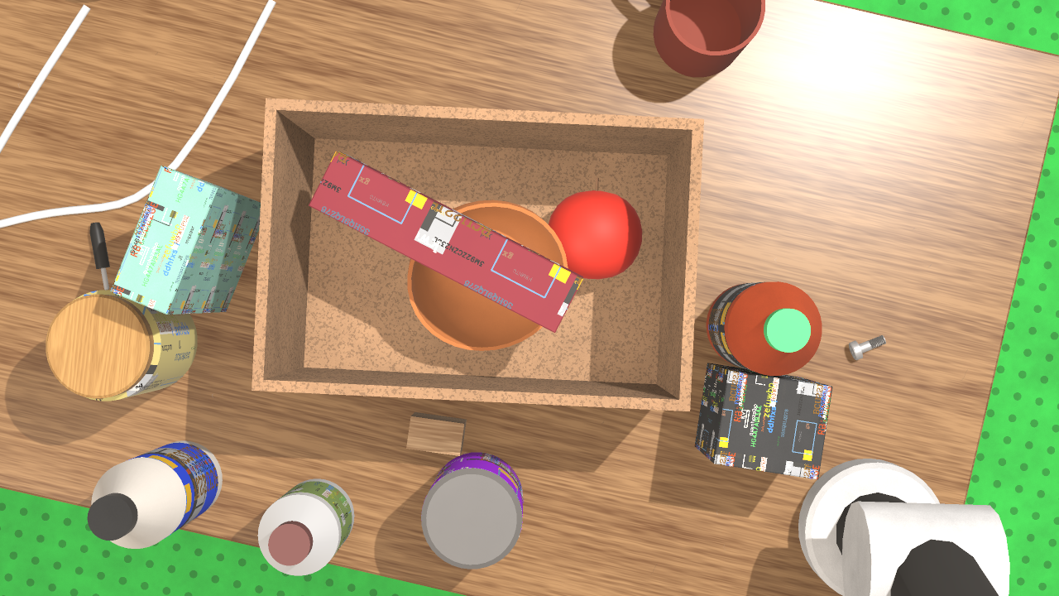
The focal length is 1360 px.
depth from camera for the bottle located at column 764, row 327
(in m)
approximately 0.938 m

Quick check: how far is the jar located at column 118, row 347 from the block located at column 436, row 434, in m?
approximately 0.249 m

Depth-wise, which is further back, the block located at column 436, row 434 or point column 1012, row 555?
point column 1012, row 555

how far away is the box located at column 763, row 421 from the camera in this shot
(in m)
approximately 0.983 m

The bottle located at column 764, row 327 is how far from point column 1012, row 555, in m?
approximately 1.164 m

How far does the box located at column 763, row 421 sit from point column 691, row 40, in m?
approximately 0.320 m

